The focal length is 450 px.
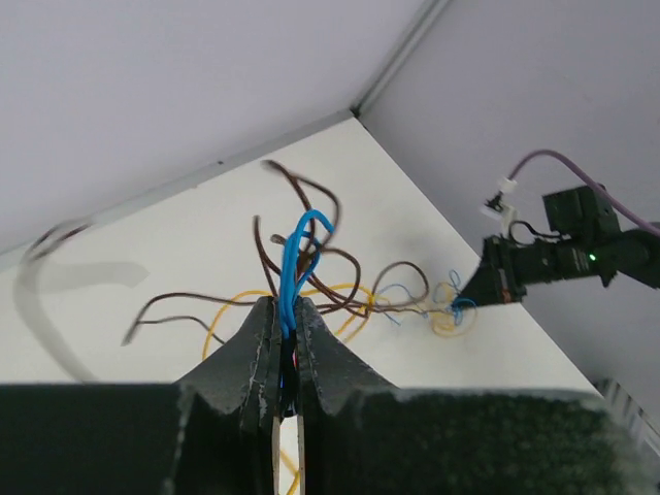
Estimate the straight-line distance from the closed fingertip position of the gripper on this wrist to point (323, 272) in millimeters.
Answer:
530

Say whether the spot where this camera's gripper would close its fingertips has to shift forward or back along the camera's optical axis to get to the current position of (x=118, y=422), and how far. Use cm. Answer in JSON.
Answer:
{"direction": "back", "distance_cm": 11.9}

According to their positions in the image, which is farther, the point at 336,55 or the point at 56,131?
the point at 336,55

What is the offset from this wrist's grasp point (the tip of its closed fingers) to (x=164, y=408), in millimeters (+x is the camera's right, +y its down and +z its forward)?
(2, -9, -118)

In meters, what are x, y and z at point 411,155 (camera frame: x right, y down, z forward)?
(0.165, -0.188, 0.925)

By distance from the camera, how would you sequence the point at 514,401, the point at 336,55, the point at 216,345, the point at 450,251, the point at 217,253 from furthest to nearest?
1. the point at 450,251
2. the point at 336,55
3. the point at 217,253
4. the point at 216,345
5. the point at 514,401

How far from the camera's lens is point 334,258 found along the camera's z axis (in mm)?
703

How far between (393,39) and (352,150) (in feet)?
0.669

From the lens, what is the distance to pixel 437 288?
77.8 centimetres

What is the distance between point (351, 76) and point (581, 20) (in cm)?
35.1

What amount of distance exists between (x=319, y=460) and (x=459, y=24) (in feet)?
2.770

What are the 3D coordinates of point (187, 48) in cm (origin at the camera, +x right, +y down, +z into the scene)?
(-14.5, -20.1, 43.9)

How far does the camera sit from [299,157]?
0.783 m

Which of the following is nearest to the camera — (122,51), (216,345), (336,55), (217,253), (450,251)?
(122,51)

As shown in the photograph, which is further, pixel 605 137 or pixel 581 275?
pixel 605 137

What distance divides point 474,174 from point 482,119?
10.4cm

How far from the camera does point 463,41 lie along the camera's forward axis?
2.532ft

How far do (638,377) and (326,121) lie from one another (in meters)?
0.756

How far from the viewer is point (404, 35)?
2.635 feet

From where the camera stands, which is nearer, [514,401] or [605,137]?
[514,401]

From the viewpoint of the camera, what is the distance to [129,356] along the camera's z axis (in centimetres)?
49.2

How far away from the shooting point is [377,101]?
0.919m

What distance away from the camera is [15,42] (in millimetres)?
303

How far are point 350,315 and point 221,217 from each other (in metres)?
0.239

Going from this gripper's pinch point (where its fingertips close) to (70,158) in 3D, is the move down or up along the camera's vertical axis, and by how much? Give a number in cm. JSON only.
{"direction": "up", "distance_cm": 11.4}

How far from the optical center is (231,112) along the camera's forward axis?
60.5 cm

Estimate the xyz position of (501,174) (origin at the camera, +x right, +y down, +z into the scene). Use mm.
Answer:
(308, -131, 829)
